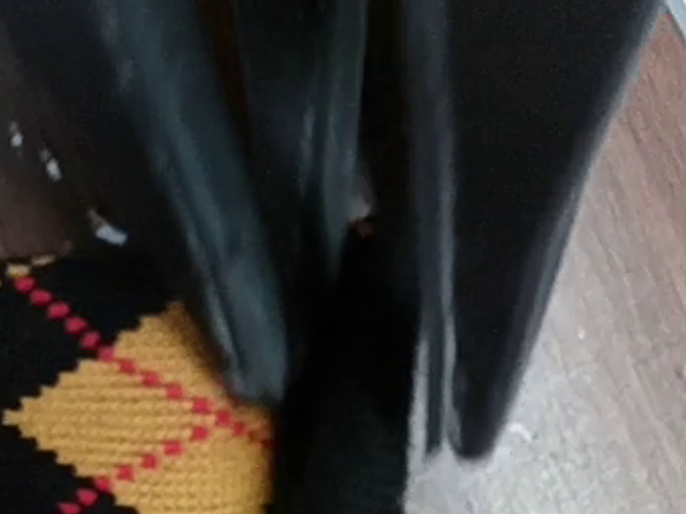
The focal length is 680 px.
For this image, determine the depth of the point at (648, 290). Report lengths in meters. Somewhere near 0.110 m.
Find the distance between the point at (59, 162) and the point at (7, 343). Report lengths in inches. 1.1 in
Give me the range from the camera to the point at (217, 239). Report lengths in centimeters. Its depth is about 7.0 cm.
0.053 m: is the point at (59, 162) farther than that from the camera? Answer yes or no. yes
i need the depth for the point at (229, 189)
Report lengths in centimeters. It's about 7.1 cm away.
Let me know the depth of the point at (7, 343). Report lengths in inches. 3.4 in.
